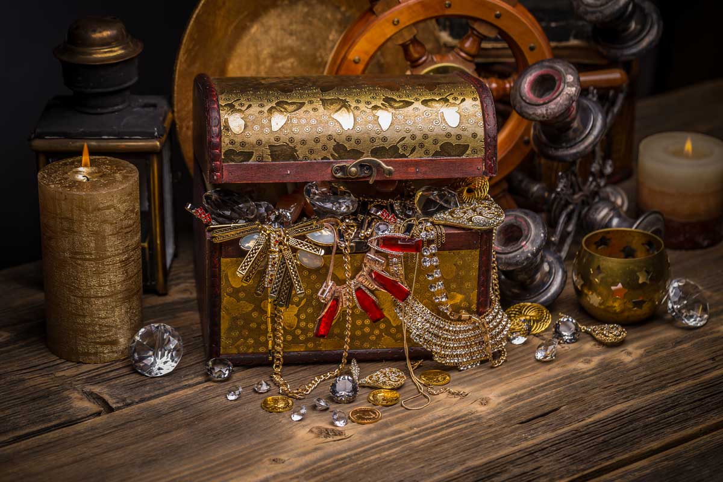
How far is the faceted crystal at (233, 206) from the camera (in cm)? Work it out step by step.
Edge pixels: (203, 206), (256, 206)
Physical span ~ 3.5 cm
Apparent span = 256 - 203 = 53 px
Focal length ~ 1580 px
Depth = focal length * physical span / apparent span = 1580 * 3.5 / 53 = 104.3 cm
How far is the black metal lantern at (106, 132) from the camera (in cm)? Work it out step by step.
Edge pixels: (139, 41), (144, 289)
Physical span ~ 18.1 cm
Apparent span = sqrt((144 - 139)**2 + (289 - 41)**2) = 248 px
Depth = focal length * physical span / apparent span = 1580 * 18.1 / 248 = 115.3 cm
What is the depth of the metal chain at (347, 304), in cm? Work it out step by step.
Edge pixels: (328, 224), (320, 384)
Physical span ~ 10.9 cm
Apparent span = sqrt((328 - 320)**2 + (384 - 224)**2) = 160 px
Depth = focal length * physical span / apparent span = 1580 * 10.9 / 160 = 107.6 cm
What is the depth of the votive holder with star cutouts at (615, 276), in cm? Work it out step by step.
Edge pixels: (572, 276), (670, 276)
Physical span ~ 7.0 cm
Apparent span = 670 - 572 = 98 px
Depth = focal length * physical span / apparent span = 1580 * 7.0 / 98 = 112.9 cm
